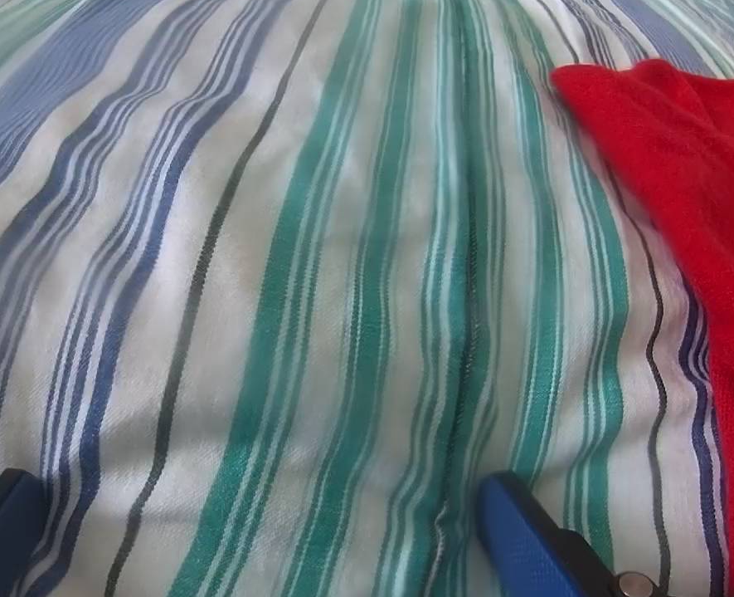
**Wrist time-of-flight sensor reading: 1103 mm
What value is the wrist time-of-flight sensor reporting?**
The wrist time-of-flight sensor is reporting 1103 mm.

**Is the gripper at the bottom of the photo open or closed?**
The gripper is open.

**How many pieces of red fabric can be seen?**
There is one piece of red fabric.

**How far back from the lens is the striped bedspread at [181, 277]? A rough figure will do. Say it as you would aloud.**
One hundred two millimetres

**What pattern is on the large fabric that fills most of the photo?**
Stripes

